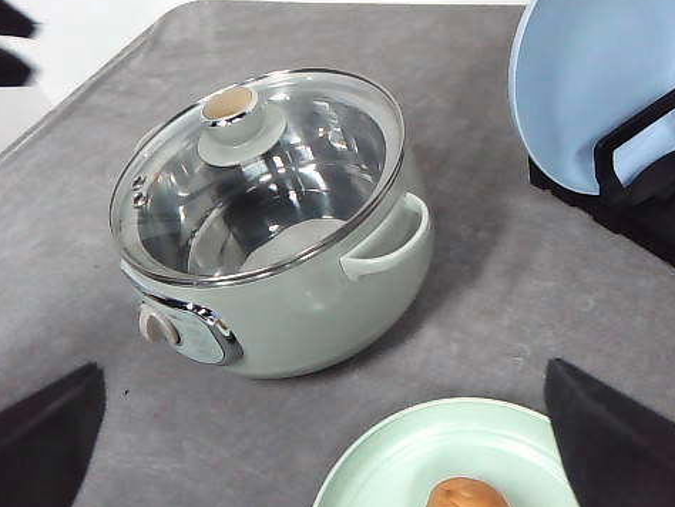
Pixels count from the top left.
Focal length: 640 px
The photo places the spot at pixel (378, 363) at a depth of 0.508 m.
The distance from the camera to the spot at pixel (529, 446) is 0.426 m.
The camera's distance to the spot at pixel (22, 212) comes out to 0.788 m.
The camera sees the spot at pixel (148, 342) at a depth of 0.589 m.
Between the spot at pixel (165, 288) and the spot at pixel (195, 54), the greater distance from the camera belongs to the spot at pixel (195, 54).
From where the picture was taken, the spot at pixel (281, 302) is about 0.431 m away.
